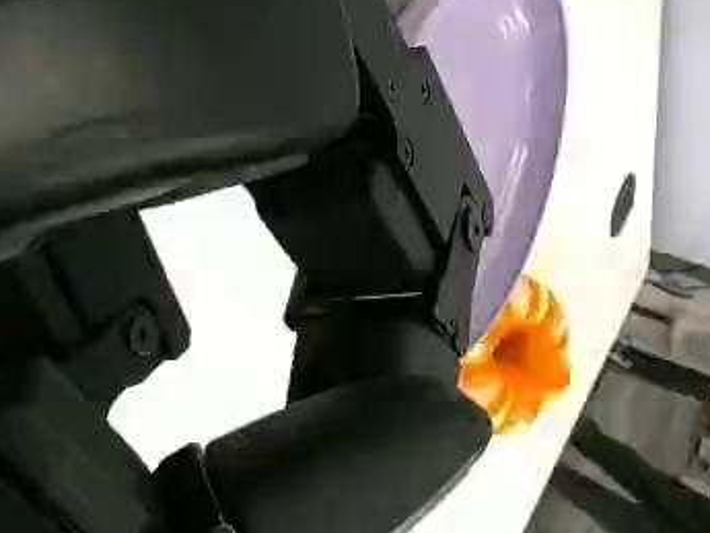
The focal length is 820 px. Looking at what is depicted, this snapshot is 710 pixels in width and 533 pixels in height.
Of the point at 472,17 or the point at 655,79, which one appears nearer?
the point at 472,17

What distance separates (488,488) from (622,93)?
32.2cm

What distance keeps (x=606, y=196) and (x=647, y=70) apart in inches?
4.22

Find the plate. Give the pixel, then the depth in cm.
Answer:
[509, 66], 41.6 cm

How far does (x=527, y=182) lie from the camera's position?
45.7 centimetres

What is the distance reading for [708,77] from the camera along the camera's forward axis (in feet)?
2.238

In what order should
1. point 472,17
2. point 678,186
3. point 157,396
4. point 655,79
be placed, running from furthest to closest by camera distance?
point 678,186, point 655,79, point 472,17, point 157,396

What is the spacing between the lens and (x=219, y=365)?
0.972 ft

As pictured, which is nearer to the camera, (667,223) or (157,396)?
(157,396)

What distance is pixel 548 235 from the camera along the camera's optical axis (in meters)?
0.573

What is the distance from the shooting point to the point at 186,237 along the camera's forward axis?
0.266 m

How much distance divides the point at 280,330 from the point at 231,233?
57mm

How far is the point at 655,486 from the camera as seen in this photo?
2688 mm

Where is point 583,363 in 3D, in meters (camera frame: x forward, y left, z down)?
(0.771, -0.219, 0.093)

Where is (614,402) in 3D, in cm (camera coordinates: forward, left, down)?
(336.4, -109.1, 57.4)

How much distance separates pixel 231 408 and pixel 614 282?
0.560 metres

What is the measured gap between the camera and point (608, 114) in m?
0.612

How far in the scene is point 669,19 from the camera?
66.2 centimetres
